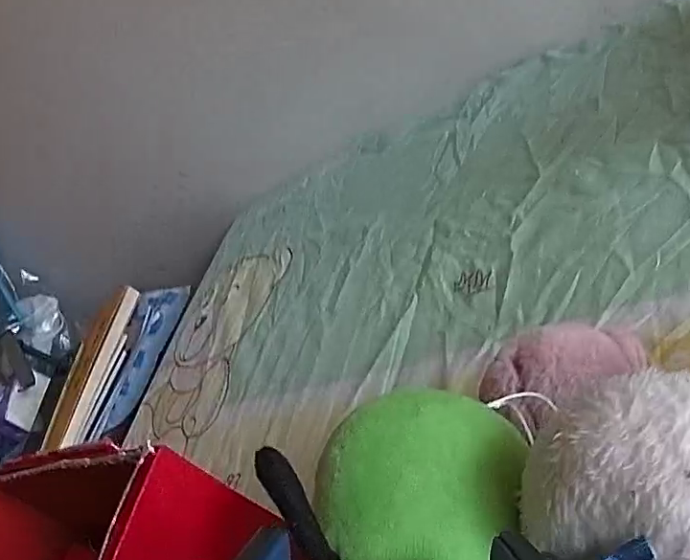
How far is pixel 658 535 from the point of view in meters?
0.14

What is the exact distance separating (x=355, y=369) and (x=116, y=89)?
45.1 centimetres

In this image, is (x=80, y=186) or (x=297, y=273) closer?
(x=297, y=273)

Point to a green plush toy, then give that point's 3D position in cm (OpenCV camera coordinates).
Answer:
(419, 514), at (2.0, 6.3, 18.5)

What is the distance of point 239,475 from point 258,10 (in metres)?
0.39

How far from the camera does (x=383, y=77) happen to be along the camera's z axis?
2.026 feet

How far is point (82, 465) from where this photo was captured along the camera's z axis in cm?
33.1

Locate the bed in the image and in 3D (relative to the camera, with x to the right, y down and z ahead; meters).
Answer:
(580,206), at (0.133, -0.044, 0.393)

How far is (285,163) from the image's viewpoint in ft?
2.42

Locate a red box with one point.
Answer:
(101, 541)

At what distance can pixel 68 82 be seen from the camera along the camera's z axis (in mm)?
729

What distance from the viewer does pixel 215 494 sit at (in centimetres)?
28.9

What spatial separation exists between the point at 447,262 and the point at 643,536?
1.042ft

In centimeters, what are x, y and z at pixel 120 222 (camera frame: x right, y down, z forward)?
(-29.2, -7.9, 90.2)

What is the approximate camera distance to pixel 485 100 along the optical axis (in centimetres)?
55.7

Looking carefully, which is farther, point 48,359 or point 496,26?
point 48,359

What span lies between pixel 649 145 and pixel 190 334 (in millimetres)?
465

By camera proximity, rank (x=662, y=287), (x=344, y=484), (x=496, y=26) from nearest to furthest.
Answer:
(x=344, y=484) → (x=662, y=287) → (x=496, y=26)

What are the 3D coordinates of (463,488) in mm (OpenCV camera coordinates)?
(33, 57, 190)

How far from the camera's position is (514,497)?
7.56 inches

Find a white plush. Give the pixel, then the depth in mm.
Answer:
(665, 474), 147 mm
